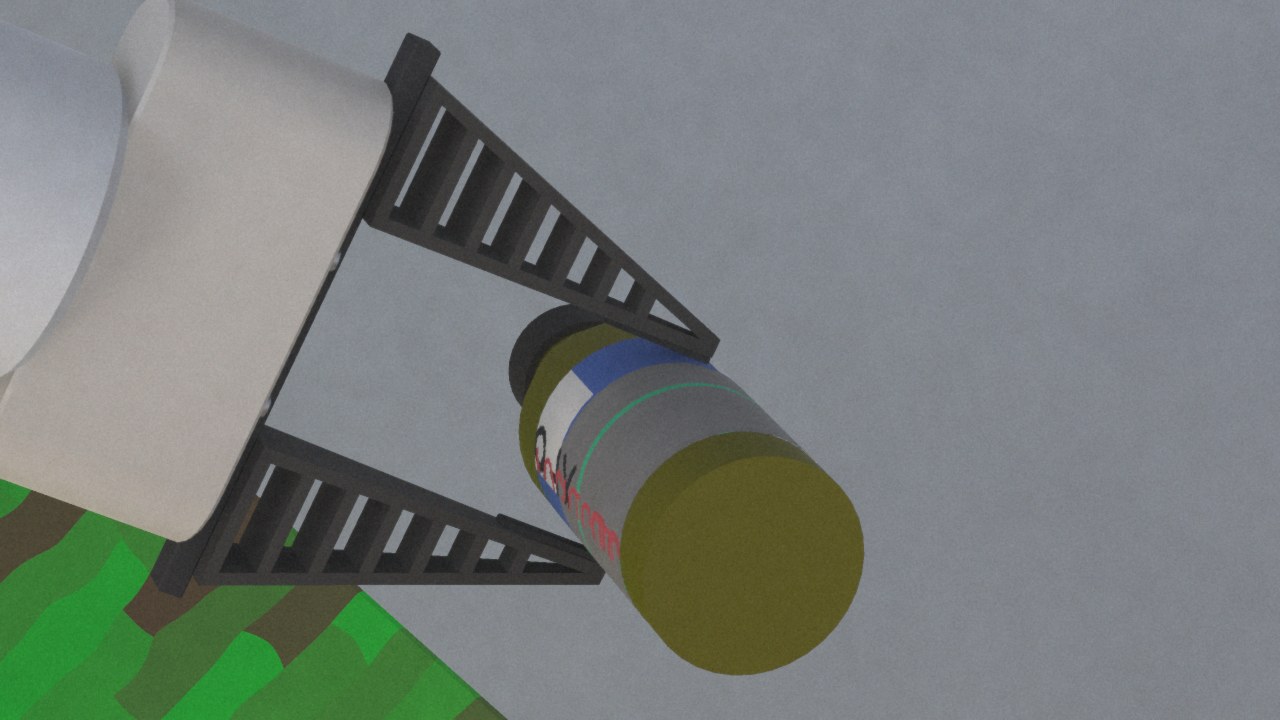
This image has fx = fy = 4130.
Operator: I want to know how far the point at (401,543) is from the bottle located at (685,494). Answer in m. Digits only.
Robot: 0.087
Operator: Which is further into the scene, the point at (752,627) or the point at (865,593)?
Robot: point at (865,593)
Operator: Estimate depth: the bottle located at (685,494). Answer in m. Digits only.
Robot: 0.832
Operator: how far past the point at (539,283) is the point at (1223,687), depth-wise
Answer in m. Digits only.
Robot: 1.140
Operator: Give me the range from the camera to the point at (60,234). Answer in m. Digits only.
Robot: 0.805
